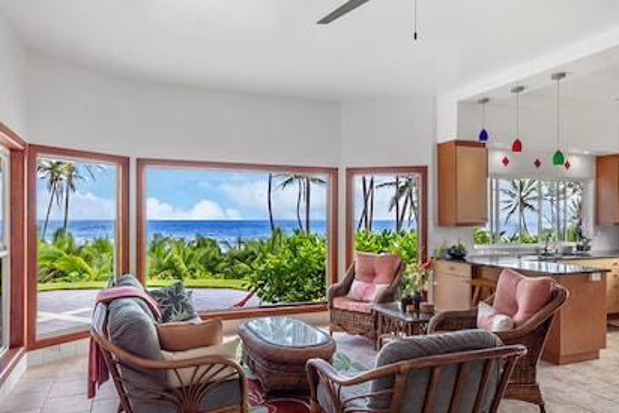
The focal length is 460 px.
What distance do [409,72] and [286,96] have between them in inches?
62.1

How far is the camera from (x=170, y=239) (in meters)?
6.18

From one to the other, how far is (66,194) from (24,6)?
1.90 m

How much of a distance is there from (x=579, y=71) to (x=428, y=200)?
2103mm

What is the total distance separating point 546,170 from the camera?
6.88 m

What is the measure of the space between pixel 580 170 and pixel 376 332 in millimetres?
4456

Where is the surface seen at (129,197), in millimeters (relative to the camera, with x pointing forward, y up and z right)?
(4929, 96, -1976)

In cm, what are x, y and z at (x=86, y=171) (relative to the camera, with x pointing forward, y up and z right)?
(470, 36, -235)

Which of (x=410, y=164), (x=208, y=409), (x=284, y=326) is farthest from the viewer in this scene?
(x=410, y=164)

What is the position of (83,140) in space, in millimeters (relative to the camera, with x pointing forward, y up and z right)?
(4550, 667, -2299)

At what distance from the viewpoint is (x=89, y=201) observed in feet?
15.6

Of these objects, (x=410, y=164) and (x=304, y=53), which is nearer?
(x=304, y=53)

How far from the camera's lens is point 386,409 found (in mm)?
2033

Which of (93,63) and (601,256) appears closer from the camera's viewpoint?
(93,63)

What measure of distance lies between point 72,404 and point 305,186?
14.2 feet

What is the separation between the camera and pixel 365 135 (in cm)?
610

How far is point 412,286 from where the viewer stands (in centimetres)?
437

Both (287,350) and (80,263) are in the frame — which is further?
(80,263)

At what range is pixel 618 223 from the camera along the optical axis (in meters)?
6.95

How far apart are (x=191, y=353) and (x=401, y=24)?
2963 millimetres

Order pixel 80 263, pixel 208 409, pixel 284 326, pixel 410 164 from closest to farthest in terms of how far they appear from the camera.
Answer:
pixel 208 409 < pixel 284 326 < pixel 80 263 < pixel 410 164

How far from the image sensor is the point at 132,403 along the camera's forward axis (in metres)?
2.45

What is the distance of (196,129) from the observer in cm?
539
